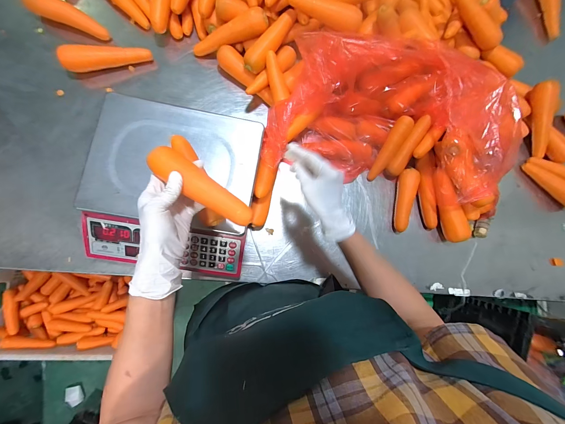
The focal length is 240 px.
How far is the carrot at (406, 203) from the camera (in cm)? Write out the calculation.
Opposite edges: (412, 167), (395, 232)
Real span: about 15.9 cm
Apparent span = sqrt((412 - 395)^2 + (232 - 167)^2) = 67 px
Depth = focal length * real span / apparent span = 240 * 15.9 / 67 = 57.0 cm
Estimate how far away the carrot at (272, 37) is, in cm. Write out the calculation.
Opposite edges: (291, 9), (247, 69)
Real span: about 16.4 cm
Apparent span = sqrt((291 - 247)^2 + (69 - 9)^2) = 74 px
Depth = focal length * real span / apparent span = 240 * 16.4 / 74 = 53.2 cm
